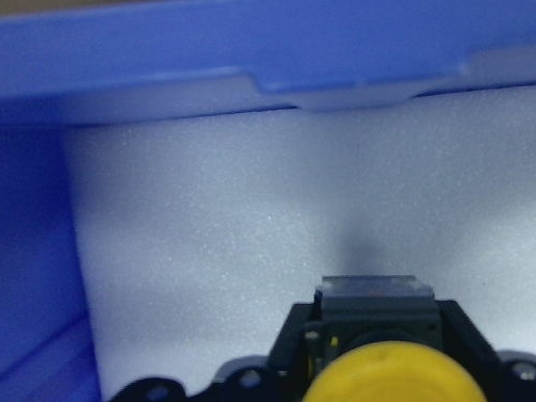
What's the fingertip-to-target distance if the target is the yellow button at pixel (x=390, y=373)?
49 millimetres

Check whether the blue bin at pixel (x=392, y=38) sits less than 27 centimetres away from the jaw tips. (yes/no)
yes

